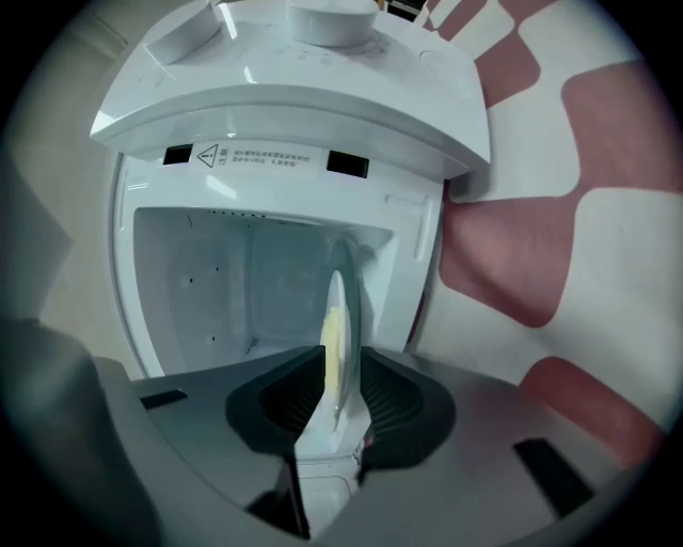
For the surface at 193,252 and the surface at 446,218, how much farther from the camera is the first (metres)? Digits only. 0.049
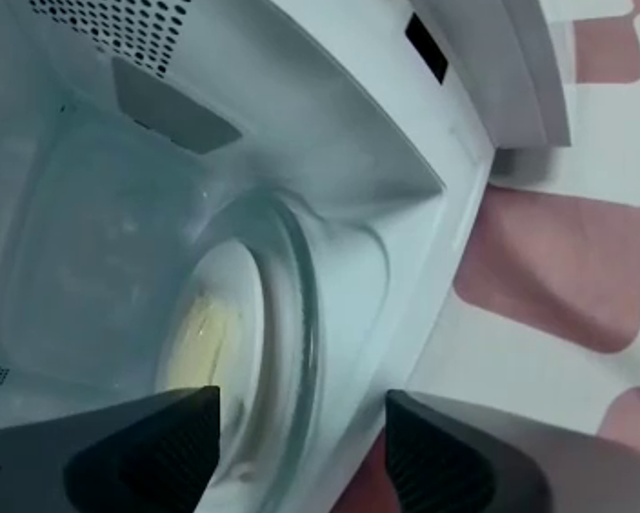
For the surface at 122,390 and the surface at 408,26, how much farther from the camera is the first (metres)? Digits only. 0.183
